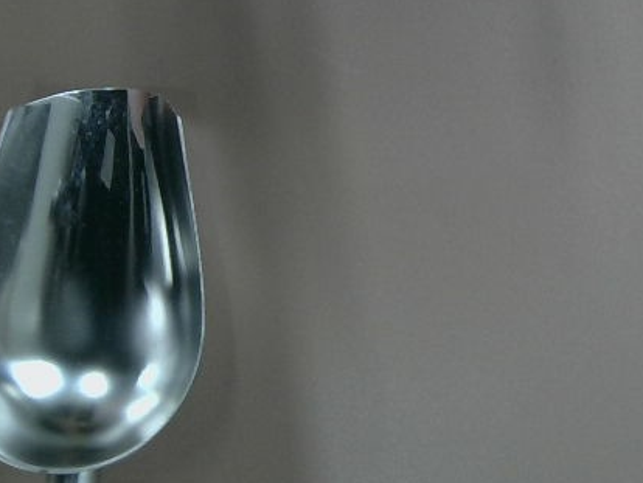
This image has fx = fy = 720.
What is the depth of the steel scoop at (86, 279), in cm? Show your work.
Physical size ≈ 14.5 cm
Endpoints: (38, 472), (134, 91)
Size in pixels = √((134 - 38)² + (472 - 91)²) = 393 px
Depth = focal length · physical size / size in pixels = 720 · 14.5 / 393 = 26.6 cm
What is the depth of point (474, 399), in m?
0.312
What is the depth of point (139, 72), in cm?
30.7
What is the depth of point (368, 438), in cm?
31.1
